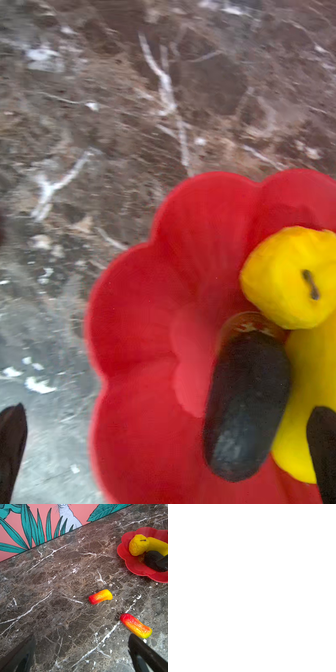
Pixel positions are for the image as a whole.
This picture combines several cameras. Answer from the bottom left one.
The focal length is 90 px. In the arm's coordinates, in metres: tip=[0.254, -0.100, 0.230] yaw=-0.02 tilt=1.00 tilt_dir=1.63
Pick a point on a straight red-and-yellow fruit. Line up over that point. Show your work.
Straight red-and-yellow fruit: at (136, 625)
Spot straight below the gripper: (89, 642)
Gap right in the image ~ 0.131 m
Gap up in the image ~ 0.038 m
Image right, in the arm's axes = (cos(yaw), sin(yaw)) = (cos(-0.02), sin(-0.02)) = (1.000, -0.020)
Image up, in the arm's axes = (-sin(yaw), cos(yaw)) = (0.020, 1.000)
Move = gap right * image right + gap up * image up = 0.131 * (1.000, -0.020) + 0.038 * (0.020, 1.000) = (0.132, 0.035) m
New position = tip + move = (0.254, -0.100) + (0.132, 0.035) = (0.386, -0.065) m
Length of the move = sqrt(0.132**2 + 0.035**2) = 0.137 m
Lined up before moving (within 0.02 m)? 0.137 >= 0.02, so no
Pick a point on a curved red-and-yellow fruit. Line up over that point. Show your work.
Curved red-and-yellow fruit: at (100, 596)
Spot straight below the gripper: (89, 642)
Gap right in the image ~ 0.042 m
Gap up in the image ~ 0.126 m
Image right, in the arm's axes = (cos(yaw), sin(yaw)) = (cos(-0.02), sin(-0.02)) = (1.000, -0.020)
Image up, in the arm's axes = (-sin(yaw), cos(yaw)) = (0.020, 1.000)
Move = gap right * image right + gap up * image up = 0.042 * (1.000, -0.020) + 0.126 * (0.020, 1.000) = (0.045, 0.125) m
New position = tip + move = (0.254, -0.100) + (0.045, 0.125) = (0.299, 0.025) m
Length of the move = sqrt(0.045**2 + 0.125**2) = 0.133 m
Lined up before moving (within 0.02 m)? 0.133 >= 0.02, so no
